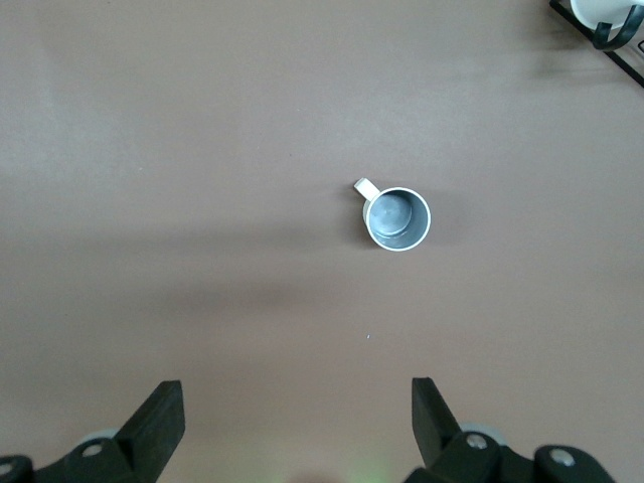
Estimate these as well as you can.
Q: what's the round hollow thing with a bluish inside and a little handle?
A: a mug
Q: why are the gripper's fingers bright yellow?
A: they aren't yellow, the gripper's fingers are black.
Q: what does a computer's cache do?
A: it keeps recently or often used data close by so it can be reached faster.
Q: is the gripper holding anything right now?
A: no, nothing
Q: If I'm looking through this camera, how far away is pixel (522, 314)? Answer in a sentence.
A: From the viewpoint of this photo, pixel (522, 314) is 62.2cm away.
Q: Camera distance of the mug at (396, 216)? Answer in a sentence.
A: The distance between the lens and the mug at (396, 216) is 59.4cm.
